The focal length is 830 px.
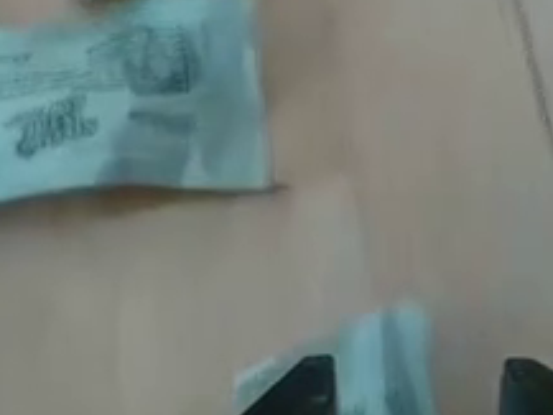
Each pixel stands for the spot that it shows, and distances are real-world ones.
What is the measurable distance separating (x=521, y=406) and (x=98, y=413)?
67mm

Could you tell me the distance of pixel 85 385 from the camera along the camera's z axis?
130 mm

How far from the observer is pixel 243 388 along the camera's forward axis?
12.8cm

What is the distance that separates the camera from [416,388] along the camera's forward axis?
0.120 metres

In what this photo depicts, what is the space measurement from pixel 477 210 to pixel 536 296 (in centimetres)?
1.7

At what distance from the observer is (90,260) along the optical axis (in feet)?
0.446

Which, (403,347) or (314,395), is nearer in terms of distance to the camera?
(314,395)

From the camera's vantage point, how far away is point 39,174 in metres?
0.131

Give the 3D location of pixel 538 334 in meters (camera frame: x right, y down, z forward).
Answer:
(0.041, 0.020, 0.126)

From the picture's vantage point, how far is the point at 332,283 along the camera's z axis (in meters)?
0.131

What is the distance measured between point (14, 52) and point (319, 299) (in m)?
0.067

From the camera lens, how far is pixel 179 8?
5.30 inches

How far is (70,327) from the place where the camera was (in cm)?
13.3

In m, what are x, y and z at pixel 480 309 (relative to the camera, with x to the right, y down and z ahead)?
(0.032, 0.016, 0.128)

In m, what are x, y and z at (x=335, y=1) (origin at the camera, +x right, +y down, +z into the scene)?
(0.011, -0.036, 0.146)

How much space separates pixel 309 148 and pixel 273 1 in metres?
0.028

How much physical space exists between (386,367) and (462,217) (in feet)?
0.094

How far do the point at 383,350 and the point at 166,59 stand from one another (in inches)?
2.28

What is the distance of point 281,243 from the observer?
5.28 inches
